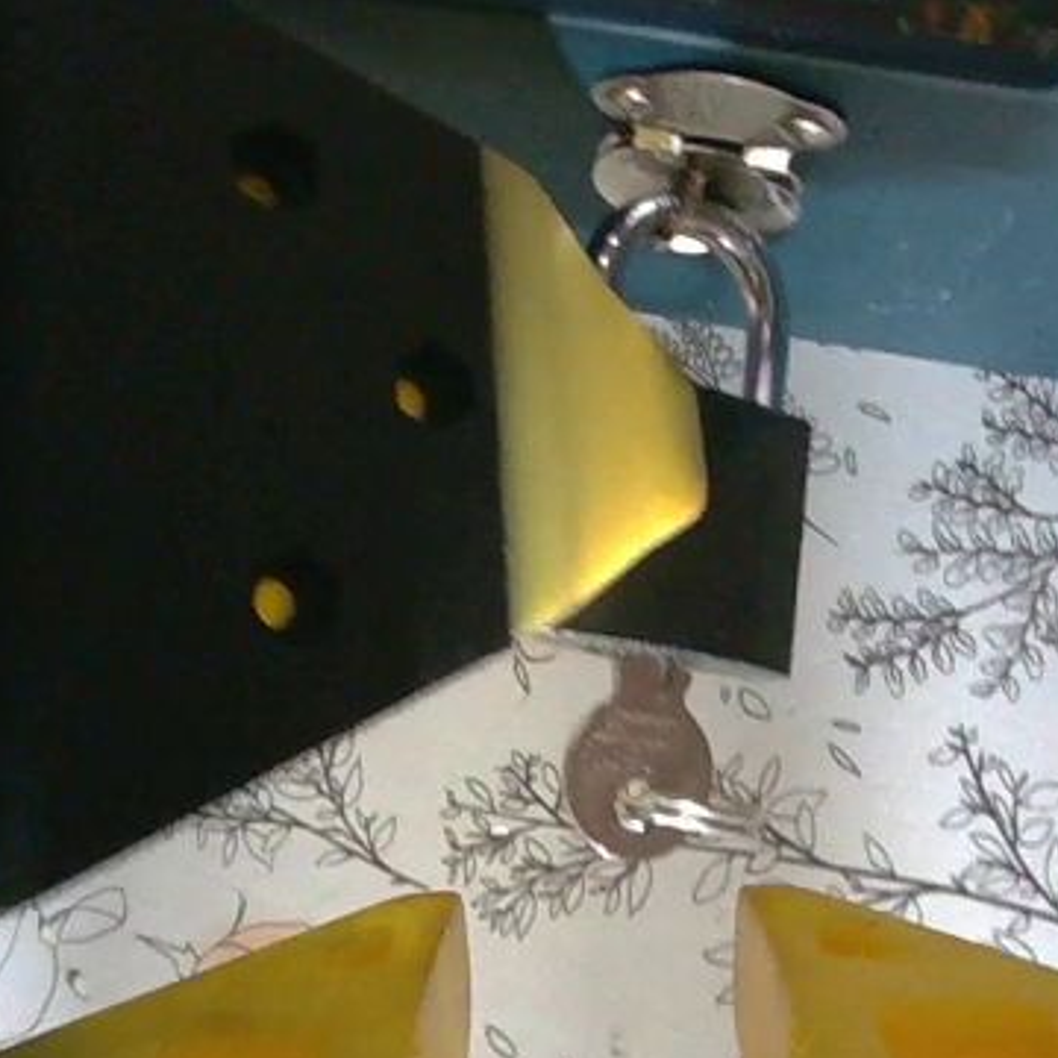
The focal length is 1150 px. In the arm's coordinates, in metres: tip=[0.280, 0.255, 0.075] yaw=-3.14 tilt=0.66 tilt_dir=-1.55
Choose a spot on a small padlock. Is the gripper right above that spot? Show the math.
Small padlock: pixel (765, 336)
Where the gripper would land: (605, 879)
Gap right in the image: about 0.019 m
Gap up in the image: about 0.061 m
Image right, in the arm's axes = (cos(yaw), sin(yaw)) = (cos(-3.14), sin(-3.14)) = (-1.000, -0.002)
Image up, in the arm's axes = (-sin(yaw), cos(yaw)) = (0.002, -1.000)
Move = gap right * image right + gap up * image up = 0.019 * (-1.000, -0.002) + 0.061 * (0.002, -1.000) = (-0.019, -0.061) m
Goal = tip + move = (0.280, 0.255) + (-0.019, -0.061) = (0.261, 0.194) m
Distance to move = sqrt((-0.019)^2 + (-0.061)^2) = 0.064 m
Lined up (within 0.02 m)? 0.064 >= 0.02, so no
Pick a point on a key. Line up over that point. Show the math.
Key: pixel (639, 771)
Where the gripper would land: (605, 879)
Gap right in the image: about 0.005 m
Gap up in the image: about 0.014 m
Image right, in the arm's axes = (cos(yaw), sin(yaw)) = (cos(-3.14), sin(-3.14)) = (-1.000, -0.002)
Image up, in the arm's axes = (-sin(yaw), cos(yaw)) = (0.002, -1.000)
Move = gap right * image right + gap up * image up = 0.005 * (-1.000, -0.002) + 0.014 * (0.002, -1.000) = (-0.005, -0.014) m
Goal = tip + move = (0.280, 0.255) + (-0.005, -0.014) = (0.275, 0.241) m
Distance to move = sqrt((-0.005)^2 + (-0.014)^2) = 0.015 m
Lined up before the move (within 0.02 m)? 0.015 < 0.02, so yes
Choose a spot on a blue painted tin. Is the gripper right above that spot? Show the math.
Blue painted tin: pixel (1021, 218)
Where the gripper would land: (605, 879)
Gap right in the image: about 0.046 m
Gap up in the image: about 0.070 m
Image right, in the arm's axes = (cos(yaw), sin(yaw)) = (cos(-3.14), sin(-3.14)) = (-1.000, -0.002)
Image up, in the arm's axes = (-sin(yaw), cos(yaw)) = (0.002, -1.000)
Move = gap right * image right + gap up * image up = 0.046 * (-1.000, -0.002) + 0.070 * (0.002, -1.000) = (-0.046, -0.070) m
Goal = tip + move = (0.280, 0.255) + (-0.046, -0.070) = (0.234, 0.185) m
Distance to move = sqrt((-0.046)^2 + (-0.070)^2) = 0.084 m
Lined up (within 0.02 m)? 0.084 >= 0.02, so no
